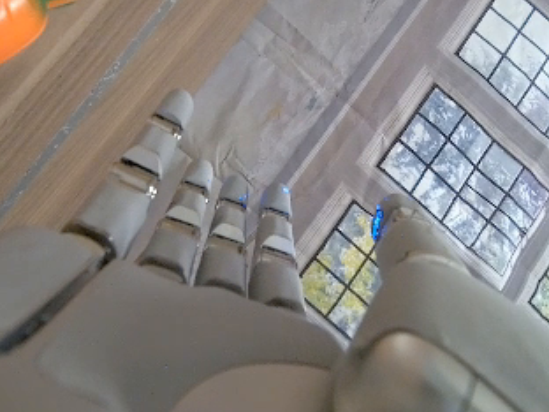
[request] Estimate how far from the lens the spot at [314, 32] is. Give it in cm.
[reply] 63.5cm
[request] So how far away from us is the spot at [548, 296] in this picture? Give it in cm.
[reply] 67.5cm
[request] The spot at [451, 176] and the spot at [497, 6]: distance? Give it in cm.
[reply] 29.3cm
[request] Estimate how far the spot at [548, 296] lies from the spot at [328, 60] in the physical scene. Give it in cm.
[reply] 51.6cm
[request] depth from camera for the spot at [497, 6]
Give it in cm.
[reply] 68.3cm
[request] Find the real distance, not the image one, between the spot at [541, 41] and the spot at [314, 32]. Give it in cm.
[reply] 40.1cm
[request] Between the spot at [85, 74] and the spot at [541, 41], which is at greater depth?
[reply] the spot at [541, 41]
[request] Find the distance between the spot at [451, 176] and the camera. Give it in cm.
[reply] 64.7cm
